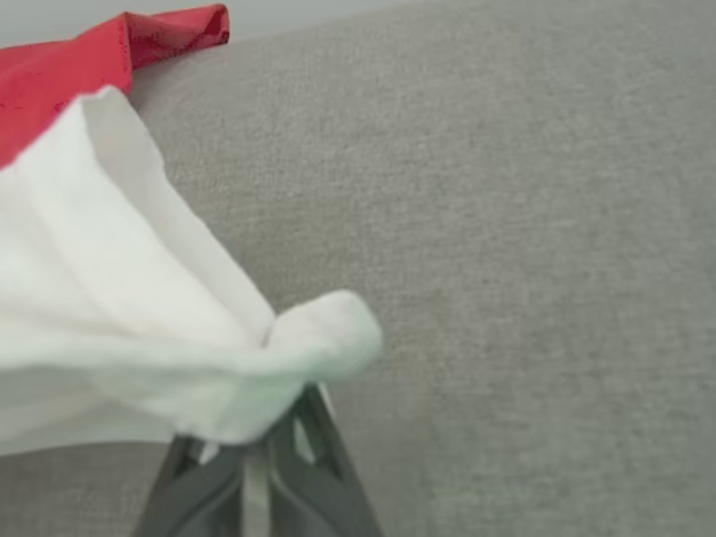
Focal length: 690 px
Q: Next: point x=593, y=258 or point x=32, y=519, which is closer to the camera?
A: point x=32, y=519
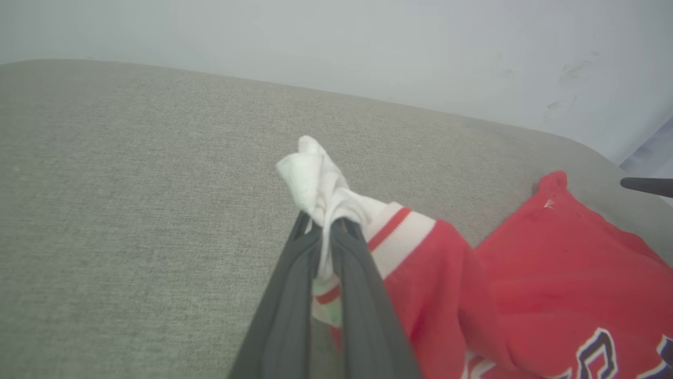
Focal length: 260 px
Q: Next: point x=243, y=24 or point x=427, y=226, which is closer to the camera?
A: point x=427, y=226
